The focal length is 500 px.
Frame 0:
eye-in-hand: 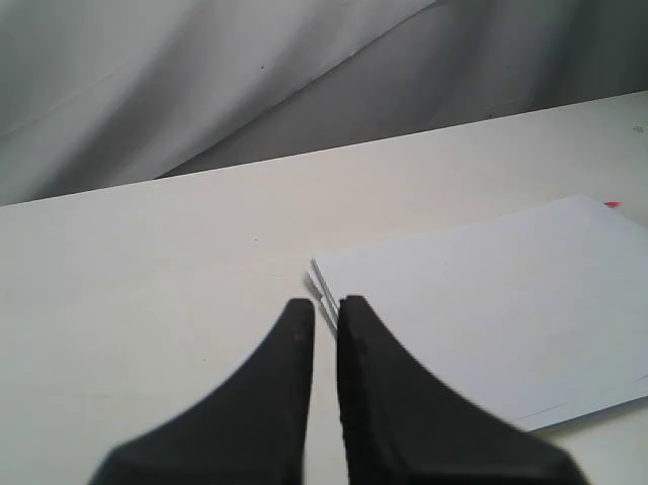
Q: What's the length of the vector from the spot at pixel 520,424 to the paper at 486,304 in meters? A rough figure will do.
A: around 0.11 meters
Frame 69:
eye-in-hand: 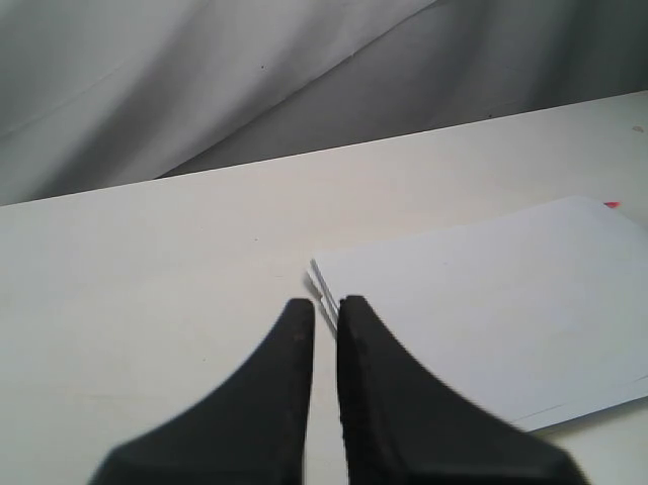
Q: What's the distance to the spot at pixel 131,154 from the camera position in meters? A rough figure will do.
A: around 0.89 meters
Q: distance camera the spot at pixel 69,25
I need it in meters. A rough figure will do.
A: around 0.77 meters
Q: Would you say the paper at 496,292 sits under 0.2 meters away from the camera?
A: no
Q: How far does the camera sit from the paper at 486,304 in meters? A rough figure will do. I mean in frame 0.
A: around 0.41 meters
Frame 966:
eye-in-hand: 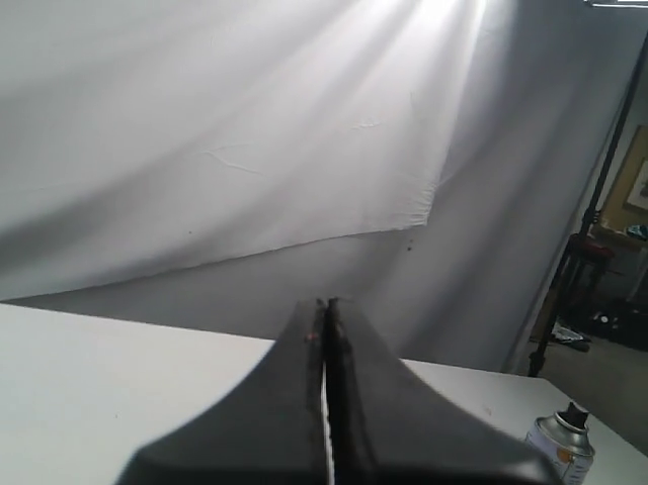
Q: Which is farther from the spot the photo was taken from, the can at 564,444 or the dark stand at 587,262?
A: the dark stand
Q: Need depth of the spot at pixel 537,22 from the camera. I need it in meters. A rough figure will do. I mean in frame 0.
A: around 1.05 meters
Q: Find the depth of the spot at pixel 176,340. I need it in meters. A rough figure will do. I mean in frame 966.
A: around 0.68 meters
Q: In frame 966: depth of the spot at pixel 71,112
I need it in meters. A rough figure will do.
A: around 0.80 meters
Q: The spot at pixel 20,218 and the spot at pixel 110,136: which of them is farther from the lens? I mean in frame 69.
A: the spot at pixel 110,136
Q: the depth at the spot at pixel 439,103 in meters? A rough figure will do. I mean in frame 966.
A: around 1.03 meters
